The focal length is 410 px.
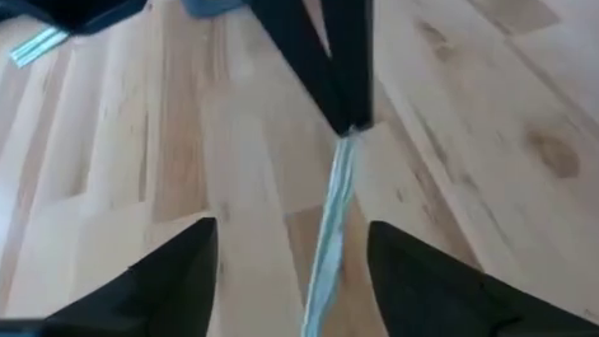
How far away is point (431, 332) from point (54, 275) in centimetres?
24.5

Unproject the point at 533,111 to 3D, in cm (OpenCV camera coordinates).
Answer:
(13.8, -3.4, 25.6)

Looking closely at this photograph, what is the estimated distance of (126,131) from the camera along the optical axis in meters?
0.317

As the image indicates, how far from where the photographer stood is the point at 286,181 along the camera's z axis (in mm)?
257

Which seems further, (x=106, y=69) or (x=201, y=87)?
(x=106, y=69)

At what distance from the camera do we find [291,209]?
0.797 feet

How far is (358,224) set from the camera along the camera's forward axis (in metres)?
0.229

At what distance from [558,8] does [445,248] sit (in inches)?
8.46

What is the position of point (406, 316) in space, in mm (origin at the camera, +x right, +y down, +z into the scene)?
(22, 31, 87)

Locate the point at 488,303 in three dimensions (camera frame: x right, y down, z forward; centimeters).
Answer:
(3.0, 2.1, 6.7)

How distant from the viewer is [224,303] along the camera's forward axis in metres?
0.214

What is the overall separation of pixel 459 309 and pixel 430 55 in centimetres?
26.5

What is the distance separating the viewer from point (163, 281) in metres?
0.067

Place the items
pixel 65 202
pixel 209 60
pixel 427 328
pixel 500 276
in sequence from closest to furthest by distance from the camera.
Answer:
pixel 427 328, pixel 500 276, pixel 65 202, pixel 209 60

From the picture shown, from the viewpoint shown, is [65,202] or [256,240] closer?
[256,240]

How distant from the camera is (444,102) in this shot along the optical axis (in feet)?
0.898

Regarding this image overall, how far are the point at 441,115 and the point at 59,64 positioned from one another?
374mm

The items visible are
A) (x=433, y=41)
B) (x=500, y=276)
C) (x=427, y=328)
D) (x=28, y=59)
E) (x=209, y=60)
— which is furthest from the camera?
(x=28, y=59)

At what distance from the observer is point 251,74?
330 millimetres

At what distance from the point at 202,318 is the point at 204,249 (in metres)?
0.015

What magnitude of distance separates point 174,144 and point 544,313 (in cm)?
26.8

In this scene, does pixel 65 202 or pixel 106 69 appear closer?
pixel 65 202

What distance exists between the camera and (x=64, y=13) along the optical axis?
14.2 centimetres
